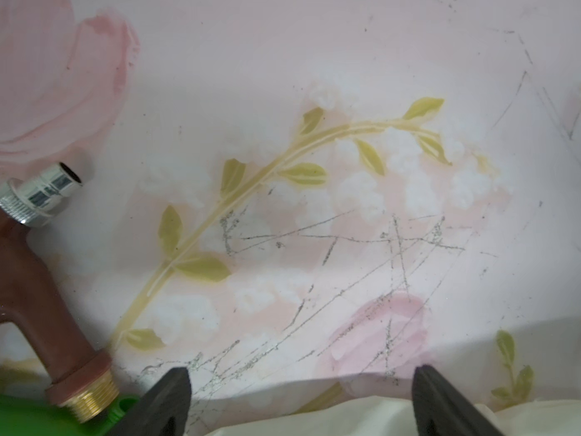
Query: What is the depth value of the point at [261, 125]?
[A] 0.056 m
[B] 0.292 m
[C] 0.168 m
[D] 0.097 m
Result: C
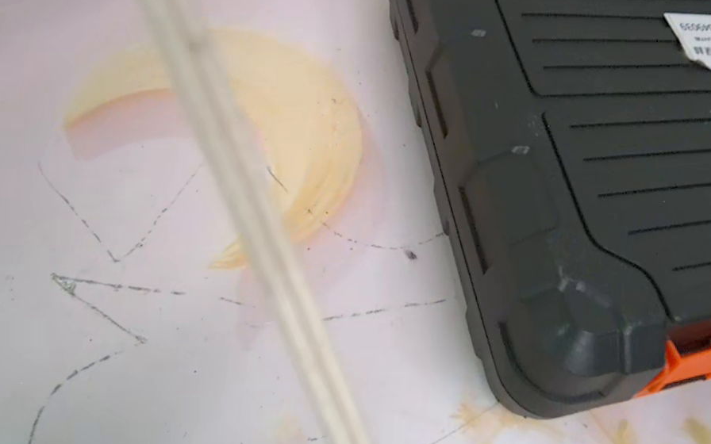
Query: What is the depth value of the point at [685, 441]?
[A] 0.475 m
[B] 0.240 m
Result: B
